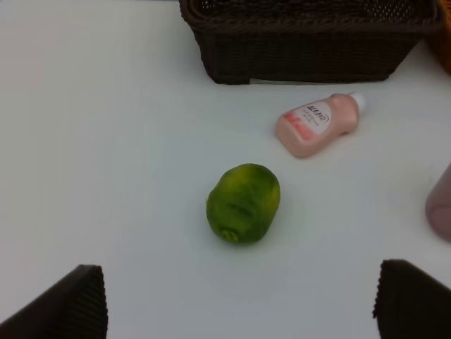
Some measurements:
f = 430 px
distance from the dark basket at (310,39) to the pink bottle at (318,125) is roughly 90 millimetres
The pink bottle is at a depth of 435 millimetres.
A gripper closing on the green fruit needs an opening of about 58 millimetres.
